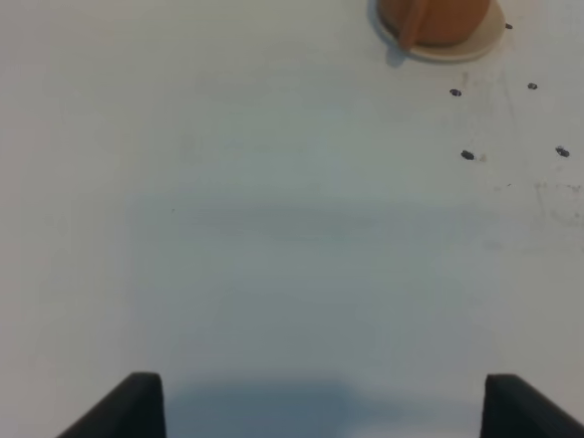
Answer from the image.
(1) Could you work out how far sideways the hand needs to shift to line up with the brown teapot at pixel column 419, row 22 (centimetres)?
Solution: right by 7.9 cm
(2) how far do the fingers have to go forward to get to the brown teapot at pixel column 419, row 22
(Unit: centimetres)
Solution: about 38.3 cm
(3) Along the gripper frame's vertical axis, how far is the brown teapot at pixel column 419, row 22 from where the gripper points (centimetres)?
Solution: up by 4.9 cm
